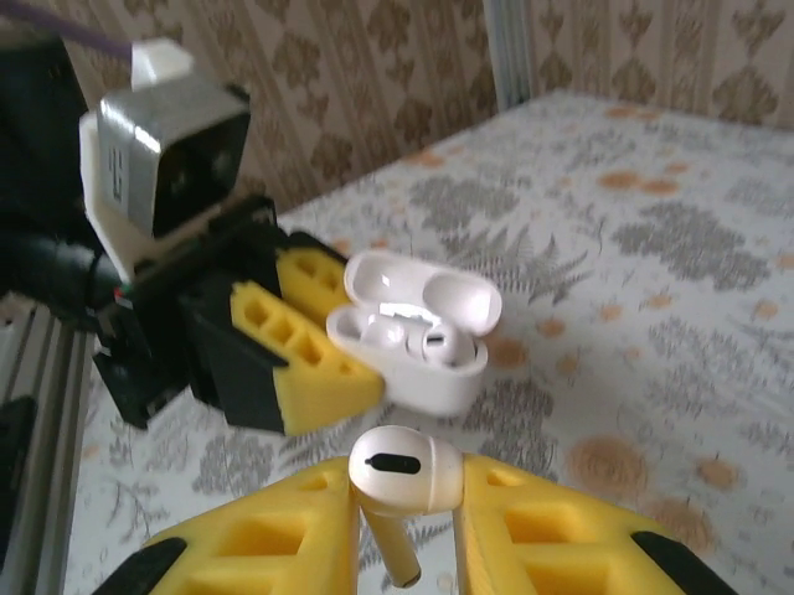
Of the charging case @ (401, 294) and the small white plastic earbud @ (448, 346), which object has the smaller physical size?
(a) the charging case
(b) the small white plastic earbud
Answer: b
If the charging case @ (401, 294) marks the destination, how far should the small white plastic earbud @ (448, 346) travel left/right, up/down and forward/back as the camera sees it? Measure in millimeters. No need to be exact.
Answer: 15 millimeters left, 17 millimeters up, 22 millimeters forward
